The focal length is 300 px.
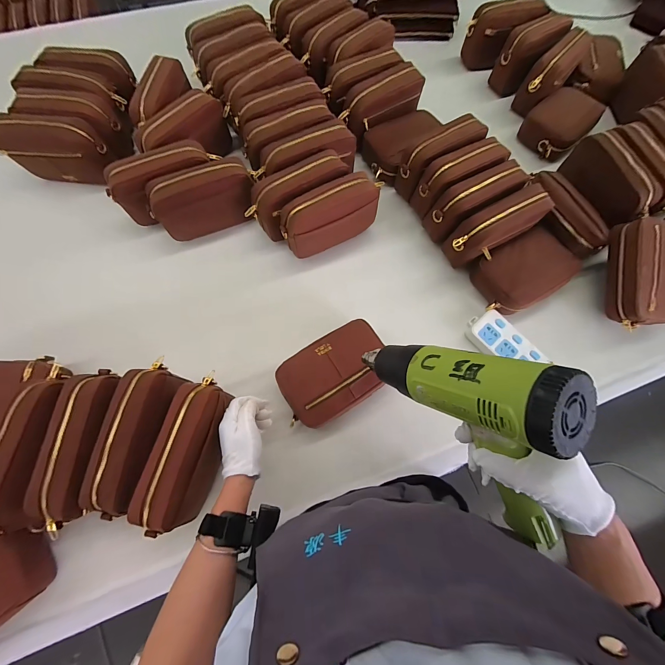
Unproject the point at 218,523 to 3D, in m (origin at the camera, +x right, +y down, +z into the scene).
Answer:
(-0.138, 0.230, 0.362)

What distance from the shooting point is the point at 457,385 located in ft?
0.916

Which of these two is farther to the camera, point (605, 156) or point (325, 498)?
point (605, 156)

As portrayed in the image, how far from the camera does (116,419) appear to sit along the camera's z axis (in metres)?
0.404

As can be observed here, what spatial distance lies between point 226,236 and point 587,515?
681mm

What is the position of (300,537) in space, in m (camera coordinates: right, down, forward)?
(-0.027, 0.171, 0.251)

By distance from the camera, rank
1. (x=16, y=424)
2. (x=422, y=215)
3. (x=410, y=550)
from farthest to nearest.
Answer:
(x=422, y=215) > (x=16, y=424) > (x=410, y=550)

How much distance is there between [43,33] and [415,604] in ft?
4.468

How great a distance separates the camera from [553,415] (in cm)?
21.3

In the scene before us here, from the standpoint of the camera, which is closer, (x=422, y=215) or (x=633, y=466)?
(x=422, y=215)

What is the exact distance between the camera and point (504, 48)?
0.694 m

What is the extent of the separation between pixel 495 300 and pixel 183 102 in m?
0.722

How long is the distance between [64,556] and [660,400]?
1.900 metres

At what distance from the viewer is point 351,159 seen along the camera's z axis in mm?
621

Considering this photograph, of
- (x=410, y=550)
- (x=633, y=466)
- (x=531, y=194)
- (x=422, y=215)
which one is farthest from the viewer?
(x=633, y=466)

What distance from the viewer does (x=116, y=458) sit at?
390 mm

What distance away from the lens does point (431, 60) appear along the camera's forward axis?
2.703 feet

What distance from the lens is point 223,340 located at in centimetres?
60.2

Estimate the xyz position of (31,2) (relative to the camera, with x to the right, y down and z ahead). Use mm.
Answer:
(-967, -1061, 965)

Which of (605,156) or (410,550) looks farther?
(605,156)

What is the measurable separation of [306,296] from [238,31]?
611mm

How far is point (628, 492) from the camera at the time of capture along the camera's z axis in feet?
4.707

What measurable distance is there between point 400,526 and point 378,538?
0.071 ft
